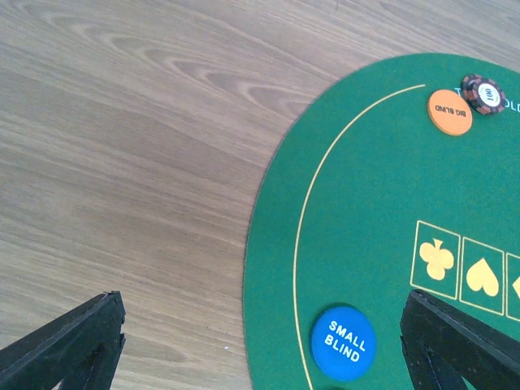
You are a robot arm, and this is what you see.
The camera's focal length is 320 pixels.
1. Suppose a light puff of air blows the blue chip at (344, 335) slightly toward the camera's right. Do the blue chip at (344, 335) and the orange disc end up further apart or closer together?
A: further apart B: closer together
B: closer together
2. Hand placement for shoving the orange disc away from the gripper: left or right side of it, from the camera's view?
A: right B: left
B: left
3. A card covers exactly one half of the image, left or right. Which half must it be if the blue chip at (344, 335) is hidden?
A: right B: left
A: right
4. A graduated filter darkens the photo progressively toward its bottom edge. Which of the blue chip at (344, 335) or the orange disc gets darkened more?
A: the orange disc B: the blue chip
B: the blue chip
